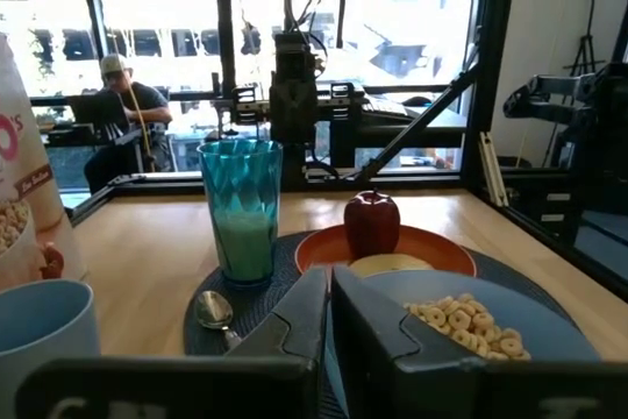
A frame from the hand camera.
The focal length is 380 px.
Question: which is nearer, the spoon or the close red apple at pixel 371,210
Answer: The spoon

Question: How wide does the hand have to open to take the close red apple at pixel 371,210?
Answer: 2.6in

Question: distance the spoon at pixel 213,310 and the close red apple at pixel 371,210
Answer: 8.2in

